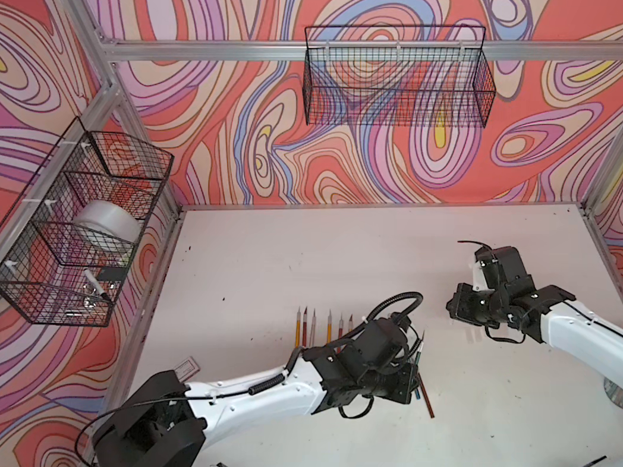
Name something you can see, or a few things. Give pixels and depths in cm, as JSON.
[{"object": "white tape roll", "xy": [101, 222], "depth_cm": 75.4}]
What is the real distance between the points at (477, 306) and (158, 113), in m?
0.849
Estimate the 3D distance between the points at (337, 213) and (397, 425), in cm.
61.5
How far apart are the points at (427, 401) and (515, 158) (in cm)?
67.7
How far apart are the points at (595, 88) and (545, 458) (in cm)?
81.3
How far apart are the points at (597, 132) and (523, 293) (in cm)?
63.7
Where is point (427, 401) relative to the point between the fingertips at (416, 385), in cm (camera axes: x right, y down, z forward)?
3.0, 5.4, 6.5
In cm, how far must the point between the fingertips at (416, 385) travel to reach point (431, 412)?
9.5
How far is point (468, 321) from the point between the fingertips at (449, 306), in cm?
10.0
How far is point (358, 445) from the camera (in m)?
0.826
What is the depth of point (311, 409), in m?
0.571
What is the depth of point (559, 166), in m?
1.184
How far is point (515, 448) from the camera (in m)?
0.826
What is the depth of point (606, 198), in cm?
121.1
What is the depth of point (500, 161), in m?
1.163
